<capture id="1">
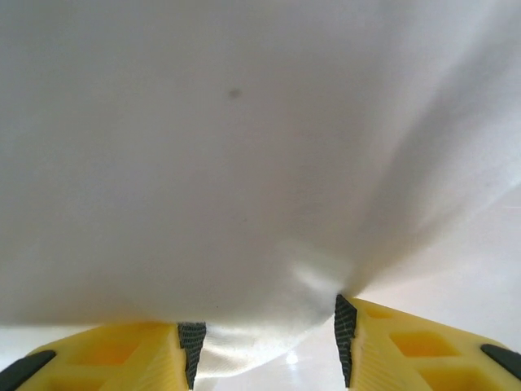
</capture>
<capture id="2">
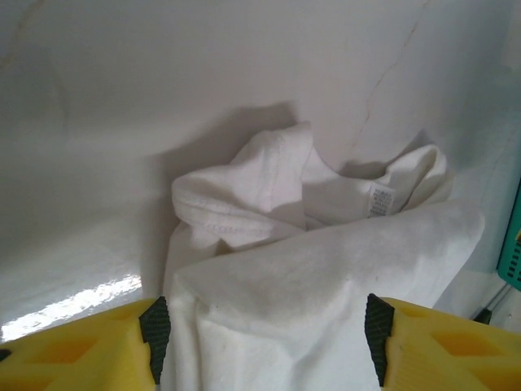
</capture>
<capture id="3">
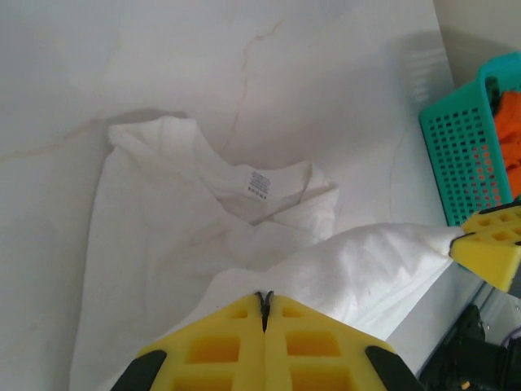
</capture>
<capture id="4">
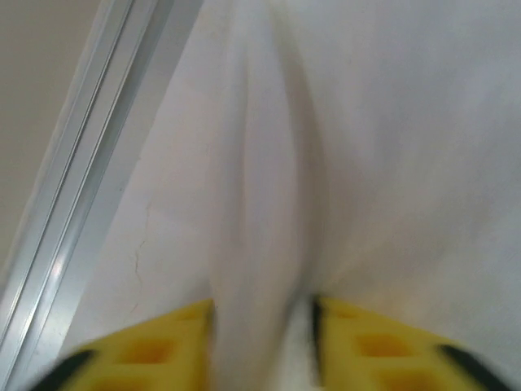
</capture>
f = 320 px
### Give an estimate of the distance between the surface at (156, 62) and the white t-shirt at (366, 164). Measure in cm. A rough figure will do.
9 centimetres.

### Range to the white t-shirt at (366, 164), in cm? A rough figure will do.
10 centimetres.

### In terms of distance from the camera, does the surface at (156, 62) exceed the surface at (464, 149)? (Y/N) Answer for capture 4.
Y.

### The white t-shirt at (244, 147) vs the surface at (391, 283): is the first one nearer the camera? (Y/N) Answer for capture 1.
Y.

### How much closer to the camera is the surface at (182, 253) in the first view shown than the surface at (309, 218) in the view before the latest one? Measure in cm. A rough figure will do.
27 centimetres.

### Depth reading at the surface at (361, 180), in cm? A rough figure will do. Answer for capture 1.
7 centimetres.

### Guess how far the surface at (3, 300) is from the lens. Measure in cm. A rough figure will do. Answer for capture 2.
10 centimetres.

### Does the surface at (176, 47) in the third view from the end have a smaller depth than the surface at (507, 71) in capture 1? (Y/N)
N.

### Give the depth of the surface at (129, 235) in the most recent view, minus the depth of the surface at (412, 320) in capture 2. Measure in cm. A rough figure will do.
5 centimetres.

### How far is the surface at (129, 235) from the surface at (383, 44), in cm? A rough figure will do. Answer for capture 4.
12 centimetres.

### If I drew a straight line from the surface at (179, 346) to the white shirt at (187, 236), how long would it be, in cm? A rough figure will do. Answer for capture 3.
20 centimetres.

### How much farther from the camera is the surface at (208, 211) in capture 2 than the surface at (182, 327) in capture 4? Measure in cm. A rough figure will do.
5 centimetres.

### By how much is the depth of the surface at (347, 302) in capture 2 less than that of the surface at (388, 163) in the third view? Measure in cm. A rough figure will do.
30 centimetres.

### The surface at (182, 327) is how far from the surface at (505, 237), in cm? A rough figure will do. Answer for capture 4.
10 centimetres.

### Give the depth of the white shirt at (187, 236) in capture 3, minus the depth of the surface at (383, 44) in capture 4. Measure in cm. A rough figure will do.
16 centimetres.

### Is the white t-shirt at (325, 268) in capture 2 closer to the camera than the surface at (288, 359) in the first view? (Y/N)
N.

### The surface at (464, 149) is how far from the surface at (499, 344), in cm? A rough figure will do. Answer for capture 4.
6 centimetres.

